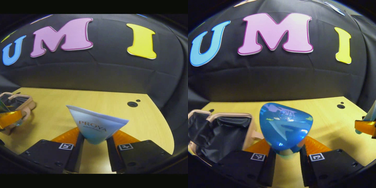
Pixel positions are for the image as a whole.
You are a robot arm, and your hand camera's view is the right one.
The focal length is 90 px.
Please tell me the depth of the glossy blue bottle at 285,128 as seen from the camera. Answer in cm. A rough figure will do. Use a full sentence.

The glossy blue bottle at 285,128 is at a depth of 6 centimeters.

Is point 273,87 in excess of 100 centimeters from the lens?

No

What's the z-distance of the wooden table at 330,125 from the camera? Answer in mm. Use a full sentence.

From where the picture was taken, the wooden table at 330,125 is about 334 millimeters away.

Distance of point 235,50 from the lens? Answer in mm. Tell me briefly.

The depth of point 235,50 is 315 millimeters.

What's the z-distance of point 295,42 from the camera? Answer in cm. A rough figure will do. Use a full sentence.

From where the picture was taken, point 295,42 is about 33 centimeters away.

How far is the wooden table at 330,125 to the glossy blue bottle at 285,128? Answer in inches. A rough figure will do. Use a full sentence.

The glossy blue bottle at 285,128 lies at a distance from the wooden table at 330,125 of about 15 inches.

